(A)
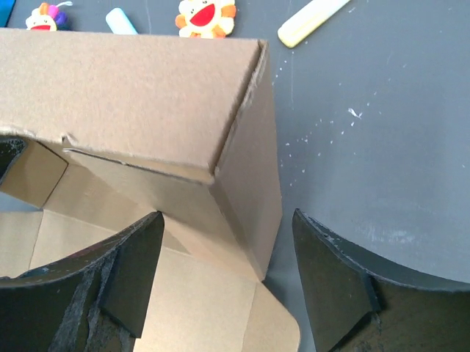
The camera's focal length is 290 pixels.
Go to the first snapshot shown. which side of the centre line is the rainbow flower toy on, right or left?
left

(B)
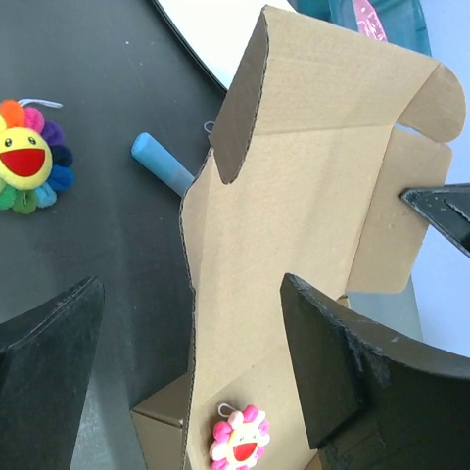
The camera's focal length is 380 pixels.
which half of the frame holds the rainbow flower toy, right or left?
left

